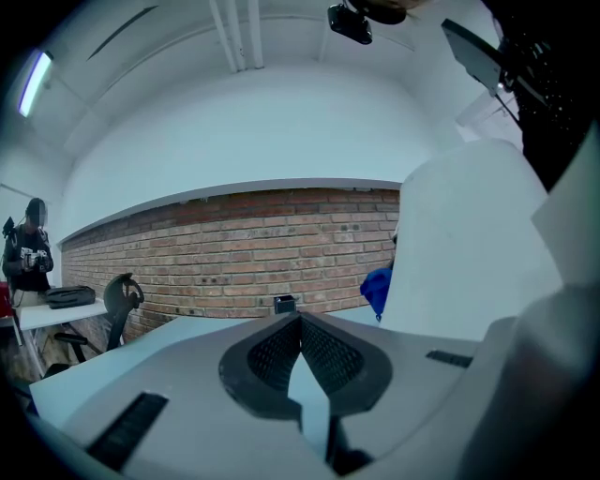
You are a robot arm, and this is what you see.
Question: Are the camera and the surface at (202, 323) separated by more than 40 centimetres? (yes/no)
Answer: yes

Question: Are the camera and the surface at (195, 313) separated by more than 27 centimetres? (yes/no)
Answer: yes

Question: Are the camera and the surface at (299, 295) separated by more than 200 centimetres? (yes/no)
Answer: no

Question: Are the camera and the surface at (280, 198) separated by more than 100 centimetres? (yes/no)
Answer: no

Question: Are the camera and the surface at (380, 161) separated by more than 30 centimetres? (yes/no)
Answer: yes

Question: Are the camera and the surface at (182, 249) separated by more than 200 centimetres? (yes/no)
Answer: no

